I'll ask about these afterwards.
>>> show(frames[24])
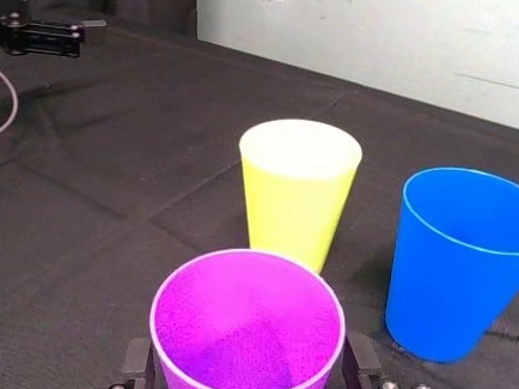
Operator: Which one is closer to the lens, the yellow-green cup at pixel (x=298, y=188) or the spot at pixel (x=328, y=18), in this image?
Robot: It looks like the yellow-green cup at pixel (x=298, y=188) is nearer.
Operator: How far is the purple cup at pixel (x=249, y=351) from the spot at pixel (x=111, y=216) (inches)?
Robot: Around 6.5 inches, point to point.
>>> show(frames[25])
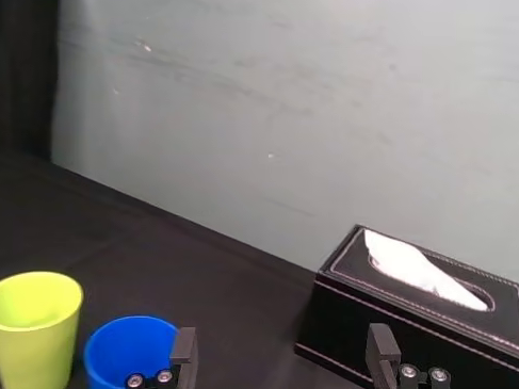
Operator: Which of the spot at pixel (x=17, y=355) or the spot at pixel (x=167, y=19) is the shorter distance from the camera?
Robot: The closer one is the spot at pixel (x=17, y=355).
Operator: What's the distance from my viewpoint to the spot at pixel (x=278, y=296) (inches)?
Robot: About 18.7 inches.
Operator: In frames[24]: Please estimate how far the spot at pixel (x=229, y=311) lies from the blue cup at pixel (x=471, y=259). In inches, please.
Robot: I'd say 3.9 inches.
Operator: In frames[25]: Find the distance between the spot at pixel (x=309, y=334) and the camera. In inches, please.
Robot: Approximately 15.1 inches.
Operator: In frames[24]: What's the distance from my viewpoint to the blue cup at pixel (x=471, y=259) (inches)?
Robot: Estimated at 7.5 inches.
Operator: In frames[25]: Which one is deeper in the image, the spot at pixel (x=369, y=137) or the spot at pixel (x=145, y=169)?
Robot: Looks like the spot at pixel (x=145, y=169).
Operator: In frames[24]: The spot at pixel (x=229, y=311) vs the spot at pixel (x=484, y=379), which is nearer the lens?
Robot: Pretty sure it's the spot at pixel (x=229, y=311).
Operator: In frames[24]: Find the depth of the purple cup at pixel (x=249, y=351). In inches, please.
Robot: About 8.0 inches.
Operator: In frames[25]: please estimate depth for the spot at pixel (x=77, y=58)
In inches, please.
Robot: Depth: 38.1 inches.
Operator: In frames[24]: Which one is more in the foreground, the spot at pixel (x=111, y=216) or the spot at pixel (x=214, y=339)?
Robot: It looks like the spot at pixel (x=214, y=339) is nearer.
